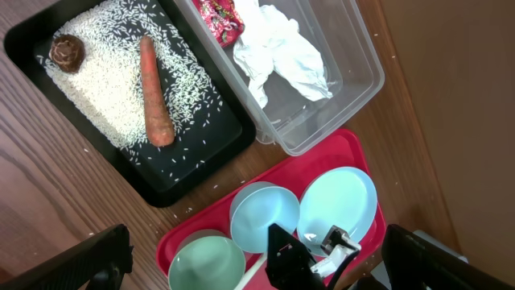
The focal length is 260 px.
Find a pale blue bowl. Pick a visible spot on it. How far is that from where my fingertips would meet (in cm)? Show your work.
Where the fingertips would meet: at (255, 238), depth ≈ 9.5 cm
Pale blue bowl: at (265, 205), depth ≈ 45.8 cm
Ahead = object depth - fingertip depth = 45.8 - 9.5 = 36.3 cm
Right of the fingertips ≈ 1.4 cm
Down from the fingertips ≈ 7.1 cm
Straight-line distance = sqrt(ahead^2 + right^2 + down^2) = sqrt(36.3^2 + 1.4^2 + 7.1^2) = 37.0 cm
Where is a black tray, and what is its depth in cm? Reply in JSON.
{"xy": [229, 135], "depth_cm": 41.5}
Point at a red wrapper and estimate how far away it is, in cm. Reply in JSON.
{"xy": [226, 16], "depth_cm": 35.0}
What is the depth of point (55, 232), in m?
0.36
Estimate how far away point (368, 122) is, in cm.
50.8
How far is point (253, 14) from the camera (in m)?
0.35
